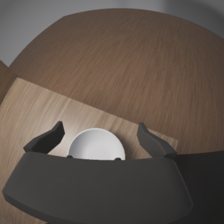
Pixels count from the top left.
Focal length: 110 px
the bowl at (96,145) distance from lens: 9.6 inches
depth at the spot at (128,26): 70.3 inches
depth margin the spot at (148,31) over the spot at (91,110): 53.0 inches
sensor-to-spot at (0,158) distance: 10.6 inches
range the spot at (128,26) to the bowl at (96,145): 98.7 inches
